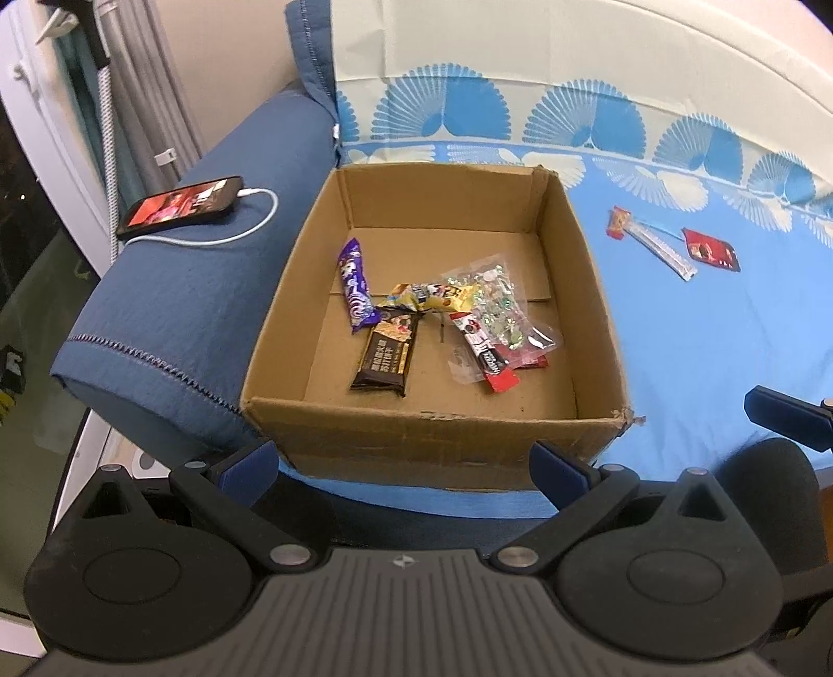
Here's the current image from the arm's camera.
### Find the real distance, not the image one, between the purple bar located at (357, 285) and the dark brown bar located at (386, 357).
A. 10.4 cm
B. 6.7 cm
A.

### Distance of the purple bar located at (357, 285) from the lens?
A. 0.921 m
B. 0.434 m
B.

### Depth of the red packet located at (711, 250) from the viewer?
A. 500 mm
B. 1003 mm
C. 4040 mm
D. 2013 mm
A.

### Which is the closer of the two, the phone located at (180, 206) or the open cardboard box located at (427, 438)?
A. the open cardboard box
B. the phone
A.

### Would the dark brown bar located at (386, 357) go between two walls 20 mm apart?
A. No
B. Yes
A.

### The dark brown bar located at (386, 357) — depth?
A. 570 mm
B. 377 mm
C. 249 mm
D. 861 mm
B.

